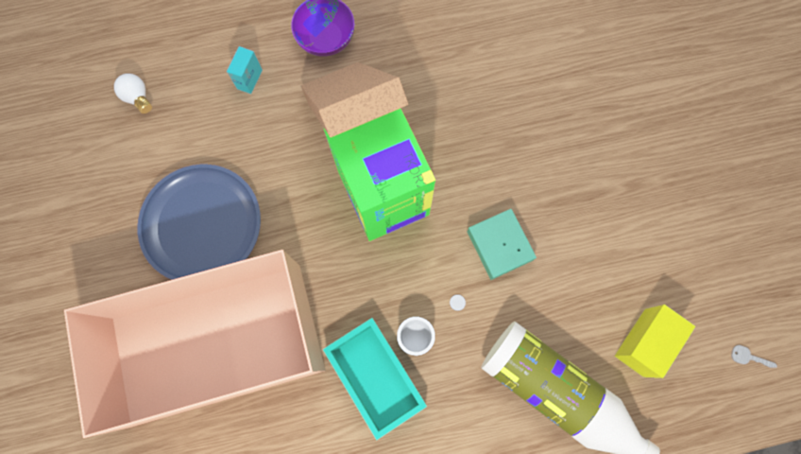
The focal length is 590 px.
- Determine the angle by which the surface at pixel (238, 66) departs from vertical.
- 89 degrees
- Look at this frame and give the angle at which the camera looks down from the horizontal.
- 77 degrees
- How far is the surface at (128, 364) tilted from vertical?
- 90 degrees
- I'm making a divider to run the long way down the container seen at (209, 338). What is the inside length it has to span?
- 23 centimeters
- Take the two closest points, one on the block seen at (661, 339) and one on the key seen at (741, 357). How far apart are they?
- 7 centimeters
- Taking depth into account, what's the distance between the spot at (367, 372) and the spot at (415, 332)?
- 7 centimeters
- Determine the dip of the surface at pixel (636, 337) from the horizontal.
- 90 degrees
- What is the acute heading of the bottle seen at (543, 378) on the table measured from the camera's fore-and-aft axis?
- 52 degrees
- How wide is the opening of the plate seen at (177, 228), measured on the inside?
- 14 centimeters
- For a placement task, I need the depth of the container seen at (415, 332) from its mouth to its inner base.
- 4 centimeters
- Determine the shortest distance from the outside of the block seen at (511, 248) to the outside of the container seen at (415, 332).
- 10 centimeters
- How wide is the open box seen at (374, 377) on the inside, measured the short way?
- 5 centimeters
